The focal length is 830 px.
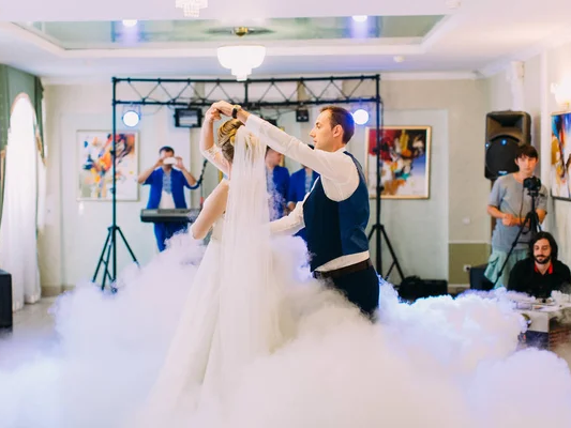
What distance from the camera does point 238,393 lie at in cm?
357

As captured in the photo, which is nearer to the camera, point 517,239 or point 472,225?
point 517,239

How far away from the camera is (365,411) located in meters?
3.49

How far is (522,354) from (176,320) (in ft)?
5.77

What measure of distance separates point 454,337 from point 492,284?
3.74m

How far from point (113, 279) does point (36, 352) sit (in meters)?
2.81

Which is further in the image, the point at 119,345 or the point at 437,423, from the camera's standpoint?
the point at 119,345

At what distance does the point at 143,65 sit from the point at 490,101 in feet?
12.6

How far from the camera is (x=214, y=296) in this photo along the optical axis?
3825 mm

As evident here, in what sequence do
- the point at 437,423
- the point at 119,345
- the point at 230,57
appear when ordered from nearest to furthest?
the point at 437,423 < the point at 119,345 < the point at 230,57

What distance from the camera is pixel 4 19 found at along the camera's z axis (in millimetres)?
5930

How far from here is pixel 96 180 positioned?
9776 mm

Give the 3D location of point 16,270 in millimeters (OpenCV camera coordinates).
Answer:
(-2822, 590, 8715)

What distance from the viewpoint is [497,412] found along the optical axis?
3.78 metres

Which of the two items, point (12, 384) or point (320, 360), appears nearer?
point (320, 360)

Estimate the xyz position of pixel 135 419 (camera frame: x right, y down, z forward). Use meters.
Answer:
(-0.70, 0.97, 3.91)

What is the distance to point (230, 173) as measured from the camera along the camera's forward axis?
3.71m

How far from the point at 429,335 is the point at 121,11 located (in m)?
3.21

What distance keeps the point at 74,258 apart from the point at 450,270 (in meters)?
4.42

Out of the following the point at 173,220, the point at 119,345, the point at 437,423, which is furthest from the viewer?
the point at 173,220

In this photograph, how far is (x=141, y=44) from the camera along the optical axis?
803cm

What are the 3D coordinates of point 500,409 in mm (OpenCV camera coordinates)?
(978, 888, 3795)

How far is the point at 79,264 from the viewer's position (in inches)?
387
